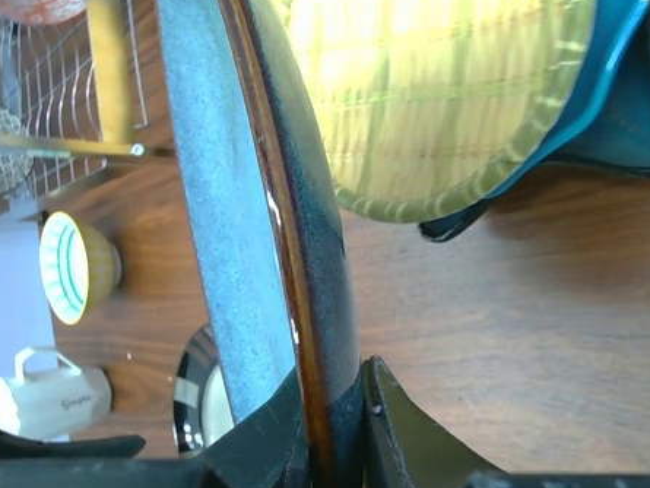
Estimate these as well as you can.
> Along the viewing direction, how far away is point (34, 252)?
About 83.0 centimeters.
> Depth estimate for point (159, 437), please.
About 63.1 centimeters.
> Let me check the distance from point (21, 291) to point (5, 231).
About 8.5 centimeters.
